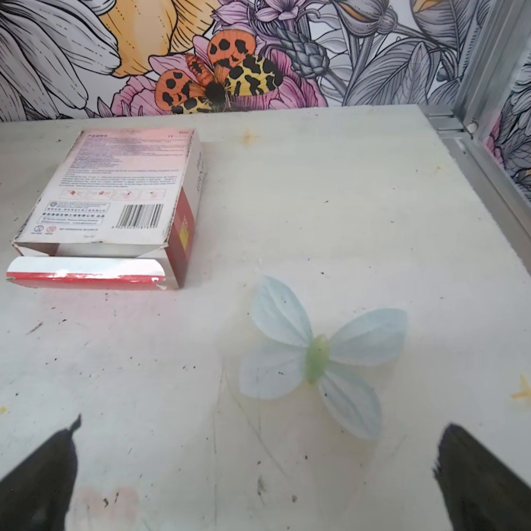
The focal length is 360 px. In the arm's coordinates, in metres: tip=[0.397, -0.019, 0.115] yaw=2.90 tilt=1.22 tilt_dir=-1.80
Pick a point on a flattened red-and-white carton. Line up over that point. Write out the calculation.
Flattened red-and-white carton: at (112, 205)
Where the gripper would land: (262, 516)
Error right in the picture ≈ -0.105 m
Error up in the picture ≈ 0.162 m
Picture right, in the arm's axes = (cos(yaw), sin(yaw)) = (cos(2.90), sin(2.90)) = (-0.971, 0.239)
Picture up, in the arm's axes = (-sin(yaw), cos(yaw)) = (-0.239, -0.971)
Move = error right × picture right + error up × picture up = -0.105 × (-0.971, 0.239) + 0.162 × (-0.239, -0.971) = (0.063, -0.182) m
New position = tip + move = (0.397, -0.019) + (0.063, -0.182) = (0.460, -0.201) m
Length of the move = √(0.063² + (-0.182)²) = 0.193 m
Lined up already (within 0.02 m)? 0.193 ≥ 0.02, so no
